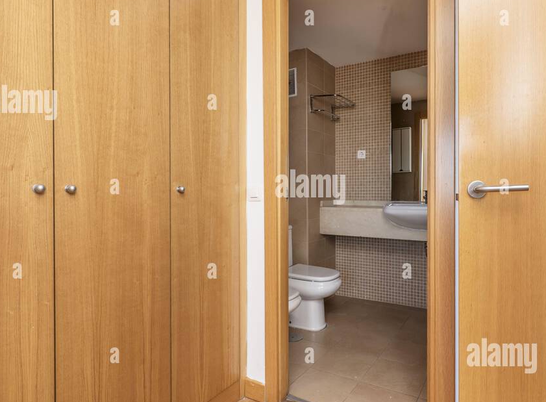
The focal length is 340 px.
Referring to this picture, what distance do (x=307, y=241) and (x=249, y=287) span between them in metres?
1.35

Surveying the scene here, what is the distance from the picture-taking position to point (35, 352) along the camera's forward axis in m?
1.02

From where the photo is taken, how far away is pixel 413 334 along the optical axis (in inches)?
93.0

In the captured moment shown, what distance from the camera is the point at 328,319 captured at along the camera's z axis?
9.05 feet

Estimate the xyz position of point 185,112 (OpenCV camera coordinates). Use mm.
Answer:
(-345, -357, 1482)

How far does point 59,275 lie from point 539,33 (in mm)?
1599

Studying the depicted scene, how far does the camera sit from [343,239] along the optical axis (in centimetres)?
338

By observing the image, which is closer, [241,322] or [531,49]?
[531,49]

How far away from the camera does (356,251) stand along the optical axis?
10.8 feet

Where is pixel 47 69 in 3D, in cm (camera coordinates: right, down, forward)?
(-63, -37, 107)

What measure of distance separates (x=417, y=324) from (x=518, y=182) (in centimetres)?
191

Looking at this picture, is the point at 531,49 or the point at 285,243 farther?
the point at 285,243

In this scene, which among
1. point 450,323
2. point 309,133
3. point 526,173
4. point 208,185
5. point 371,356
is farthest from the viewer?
point 309,133

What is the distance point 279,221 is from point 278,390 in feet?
2.67

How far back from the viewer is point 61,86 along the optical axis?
1106 mm

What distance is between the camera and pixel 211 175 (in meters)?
1.59

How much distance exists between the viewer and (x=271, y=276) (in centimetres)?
167

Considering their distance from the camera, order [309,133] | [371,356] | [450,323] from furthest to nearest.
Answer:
1. [309,133]
2. [371,356]
3. [450,323]

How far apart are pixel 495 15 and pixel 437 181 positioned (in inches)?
21.5

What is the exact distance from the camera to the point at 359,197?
10.6ft

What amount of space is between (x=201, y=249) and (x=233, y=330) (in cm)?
46

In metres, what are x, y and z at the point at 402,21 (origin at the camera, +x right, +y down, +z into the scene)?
(0.97, -1.32, 2.51)
